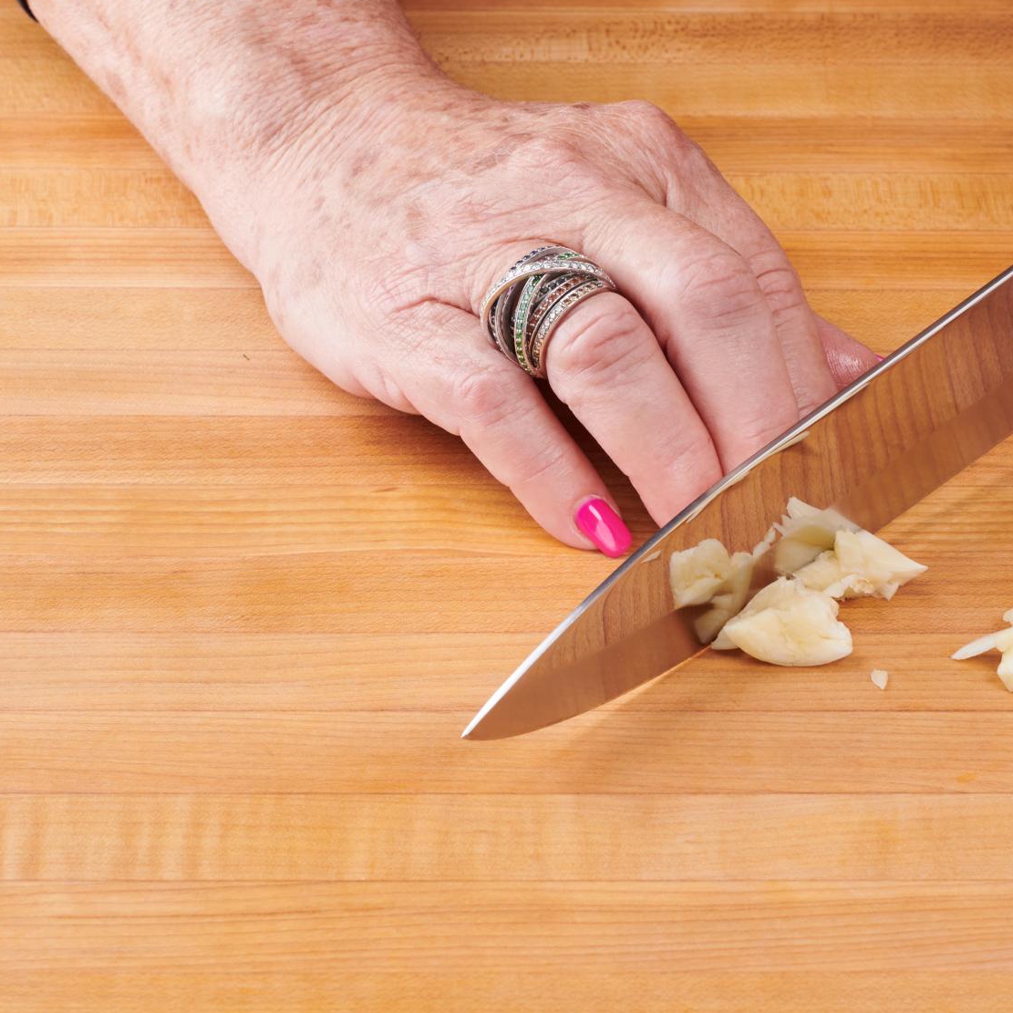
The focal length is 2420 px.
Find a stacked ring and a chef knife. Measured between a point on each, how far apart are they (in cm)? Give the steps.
Stacked ring: at (538, 302), depth ≈ 49.9 cm
Chef knife: at (879, 433), depth ≈ 49.5 cm
Offset across the image ≈ 7.5 cm
Depth offset = 49.9 - 49.5 = 0.4 cm
Distance = sqrt(offset across the image^2 + depth offset^2) = sqrt(7.5^2 + 0.4^2) = 7.5 cm
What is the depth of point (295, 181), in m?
0.550
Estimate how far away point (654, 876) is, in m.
0.443
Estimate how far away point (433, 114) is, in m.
0.555
